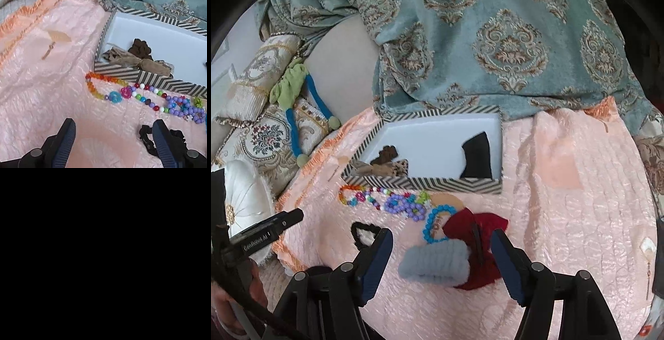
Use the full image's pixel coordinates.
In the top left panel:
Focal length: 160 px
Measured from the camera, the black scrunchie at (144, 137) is 21.6 cm away.
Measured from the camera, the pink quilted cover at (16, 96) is 23.1 cm away.
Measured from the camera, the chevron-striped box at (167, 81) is 26.0 cm away.
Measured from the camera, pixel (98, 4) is 46.6 cm away.
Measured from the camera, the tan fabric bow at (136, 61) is 27.7 cm away.
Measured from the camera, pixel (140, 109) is 25.3 cm away.
